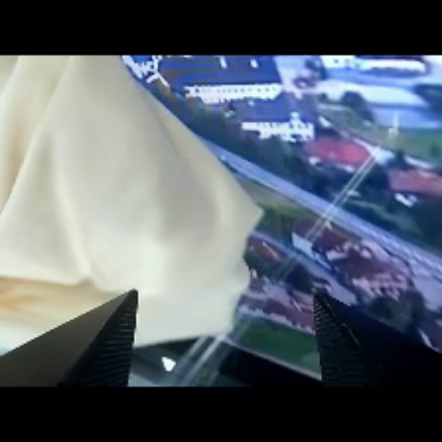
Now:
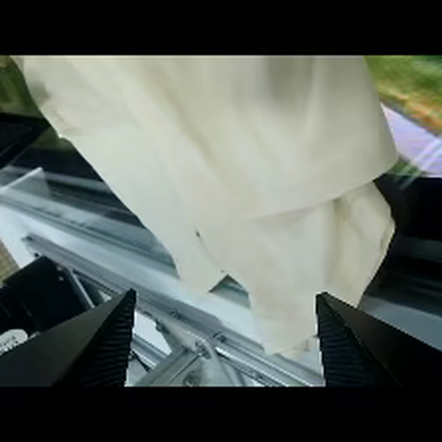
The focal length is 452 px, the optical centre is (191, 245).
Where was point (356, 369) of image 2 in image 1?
on the gripper
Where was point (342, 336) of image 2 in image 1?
on the gripper
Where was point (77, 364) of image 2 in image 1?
on the gripper
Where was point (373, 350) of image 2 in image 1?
on the gripper
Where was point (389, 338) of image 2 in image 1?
on the gripper
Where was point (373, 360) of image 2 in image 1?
on the gripper
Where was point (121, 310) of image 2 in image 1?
on the gripper
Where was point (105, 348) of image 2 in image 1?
on the gripper
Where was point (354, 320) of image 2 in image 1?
on the gripper
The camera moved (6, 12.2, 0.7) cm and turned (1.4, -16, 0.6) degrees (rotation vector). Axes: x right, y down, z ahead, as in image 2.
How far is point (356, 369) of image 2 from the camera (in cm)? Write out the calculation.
Same point in image 1: it moves with the camera, so can't triangulate
Depth by eye: about 13.3 cm
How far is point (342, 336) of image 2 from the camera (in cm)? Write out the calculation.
Same point in image 1: it moves with the camera, so can't triangulate
Depth by eye: about 14.5 cm
